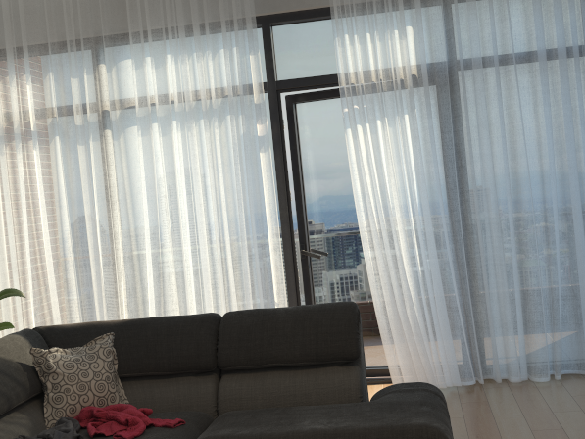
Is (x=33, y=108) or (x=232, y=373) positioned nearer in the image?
(x=232, y=373)

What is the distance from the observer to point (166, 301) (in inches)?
227

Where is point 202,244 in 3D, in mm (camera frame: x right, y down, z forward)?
(-584, 161, 5623)

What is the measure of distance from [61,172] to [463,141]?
2.66 m

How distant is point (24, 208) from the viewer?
574cm

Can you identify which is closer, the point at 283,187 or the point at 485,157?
the point at 485,157

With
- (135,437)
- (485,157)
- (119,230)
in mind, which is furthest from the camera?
(119,230)

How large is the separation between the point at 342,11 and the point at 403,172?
1.11 meters

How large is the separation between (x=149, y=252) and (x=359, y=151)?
1514 millimetres

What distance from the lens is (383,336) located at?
5180 mm

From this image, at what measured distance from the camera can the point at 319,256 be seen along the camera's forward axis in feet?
19.3

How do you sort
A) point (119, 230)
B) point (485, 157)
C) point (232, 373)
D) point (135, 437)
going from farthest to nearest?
point (119, 230) → point (485, 157) → point (232, 373) → point (135, 437)

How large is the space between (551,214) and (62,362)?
306cm

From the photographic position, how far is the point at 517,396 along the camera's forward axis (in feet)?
16.7

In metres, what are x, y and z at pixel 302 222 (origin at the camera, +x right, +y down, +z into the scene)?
(0.07, 0.02, 5.97)

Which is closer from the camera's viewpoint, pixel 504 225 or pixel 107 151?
pixel 504 225

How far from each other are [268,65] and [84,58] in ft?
3.95

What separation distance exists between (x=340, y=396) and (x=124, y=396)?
38.2 inches

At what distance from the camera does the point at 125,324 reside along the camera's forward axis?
413cm

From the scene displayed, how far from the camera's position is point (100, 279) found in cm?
569

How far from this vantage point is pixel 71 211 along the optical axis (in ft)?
18.7

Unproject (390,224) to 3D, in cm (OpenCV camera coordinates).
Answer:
(60, 3, 531)

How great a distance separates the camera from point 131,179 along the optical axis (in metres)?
5.76
